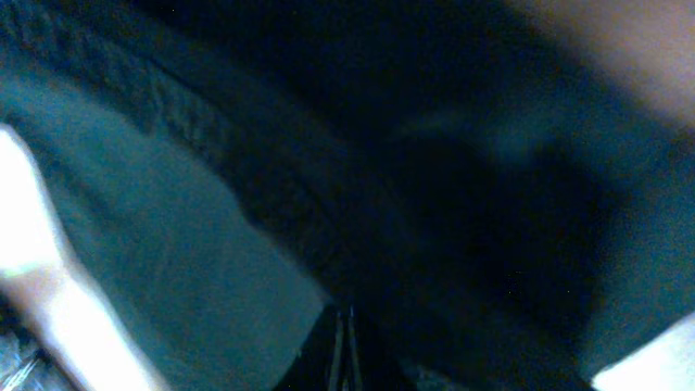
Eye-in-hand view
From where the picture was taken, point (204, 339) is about 23 centimetres away.
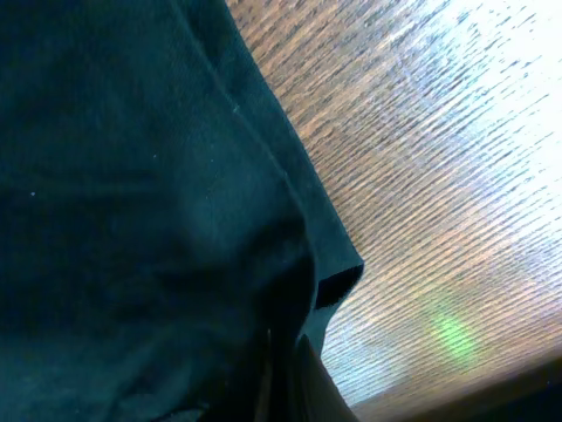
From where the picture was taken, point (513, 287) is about 11 centimetres away.
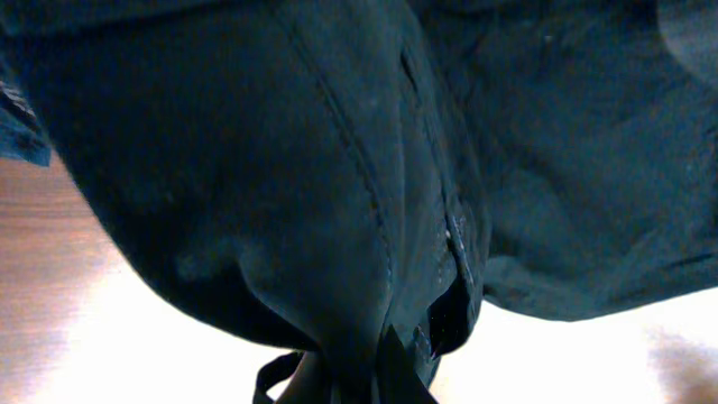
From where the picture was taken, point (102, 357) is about 35 centimetres away.
